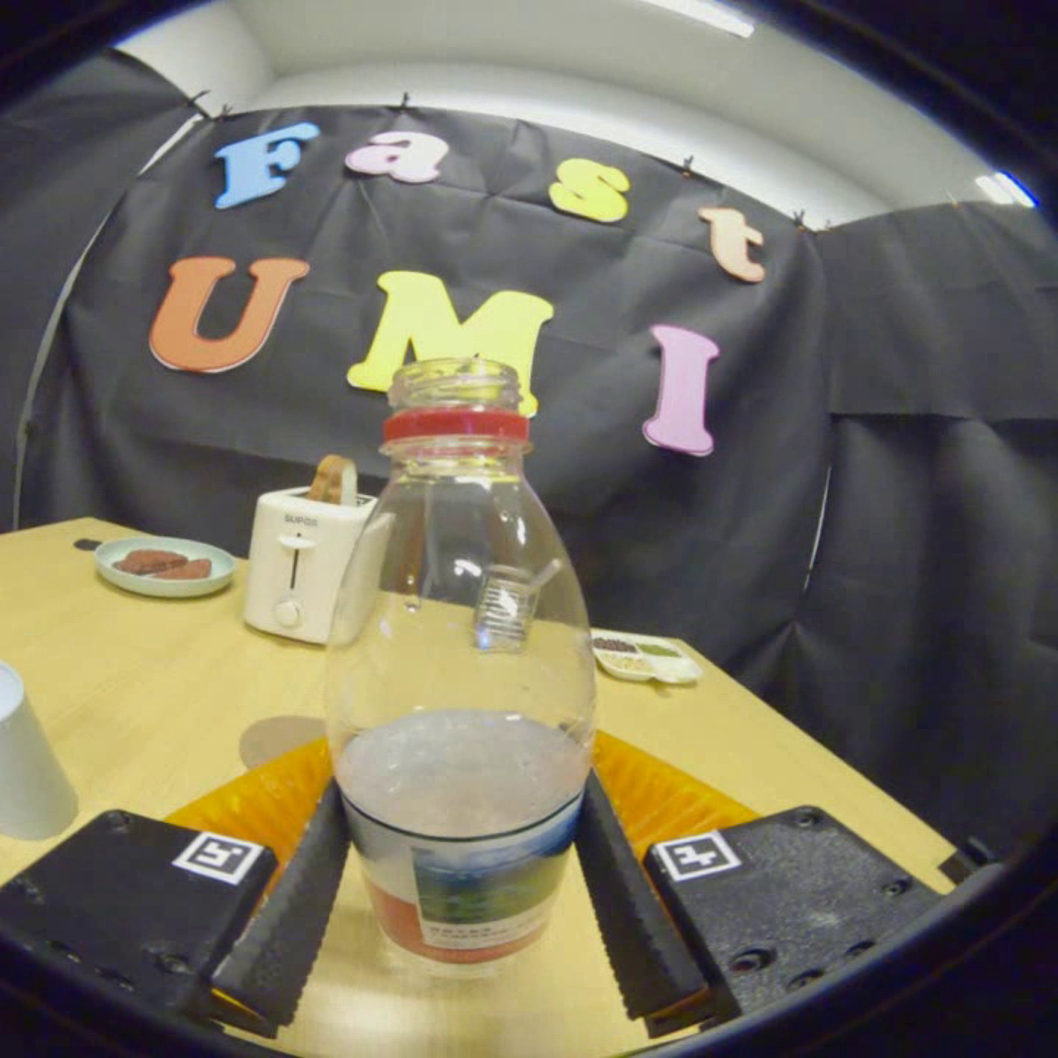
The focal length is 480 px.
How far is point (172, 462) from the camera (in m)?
0.779
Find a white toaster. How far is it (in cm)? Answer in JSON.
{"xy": [306, 531], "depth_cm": 45.9}
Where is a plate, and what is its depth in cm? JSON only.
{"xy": [175, 589], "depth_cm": 48.6}
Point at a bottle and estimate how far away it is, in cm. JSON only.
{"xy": [463, 678], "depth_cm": 8.8}
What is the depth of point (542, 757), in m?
0.090
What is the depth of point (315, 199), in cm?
74.8
